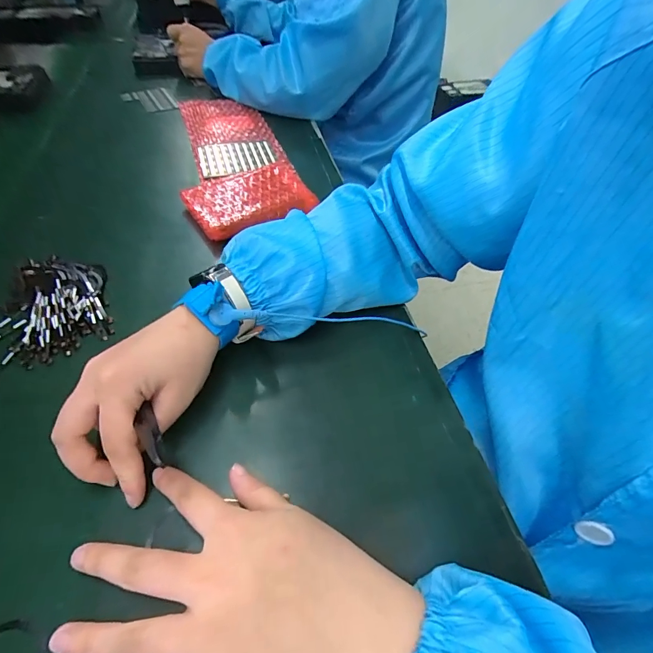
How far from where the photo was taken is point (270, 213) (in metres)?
0.407

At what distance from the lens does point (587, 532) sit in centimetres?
23.3

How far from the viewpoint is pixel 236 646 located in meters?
0.157

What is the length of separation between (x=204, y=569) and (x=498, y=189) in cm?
26.3

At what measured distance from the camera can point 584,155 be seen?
182mm

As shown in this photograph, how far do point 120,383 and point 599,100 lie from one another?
281 millimetres

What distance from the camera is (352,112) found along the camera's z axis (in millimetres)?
665

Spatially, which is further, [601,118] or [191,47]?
[191,47]

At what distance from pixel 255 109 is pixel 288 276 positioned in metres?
0.467

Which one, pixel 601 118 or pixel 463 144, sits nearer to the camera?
pixel 601 118

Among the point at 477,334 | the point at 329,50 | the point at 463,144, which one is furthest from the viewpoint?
the point at 477,334

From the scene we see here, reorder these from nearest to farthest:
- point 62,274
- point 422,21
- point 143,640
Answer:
point 143,640, point 62,274, point 422,21

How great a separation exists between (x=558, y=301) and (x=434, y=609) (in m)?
0.177

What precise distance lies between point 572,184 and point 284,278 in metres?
0.182

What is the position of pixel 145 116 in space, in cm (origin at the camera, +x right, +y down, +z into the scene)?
(-28.8, -33.4, 60.1)

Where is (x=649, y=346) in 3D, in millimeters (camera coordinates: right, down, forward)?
(161, 10, 189)

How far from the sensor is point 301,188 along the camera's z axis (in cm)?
43.0

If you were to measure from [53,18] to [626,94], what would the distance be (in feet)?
4.117

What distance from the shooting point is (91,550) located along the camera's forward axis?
0.651 feet

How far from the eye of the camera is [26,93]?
61.0 centimetres

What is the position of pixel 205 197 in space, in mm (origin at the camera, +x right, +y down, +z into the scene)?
(-134, -143, 417)

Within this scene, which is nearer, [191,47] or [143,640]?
[143,640]

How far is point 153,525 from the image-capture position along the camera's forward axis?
0.220 m
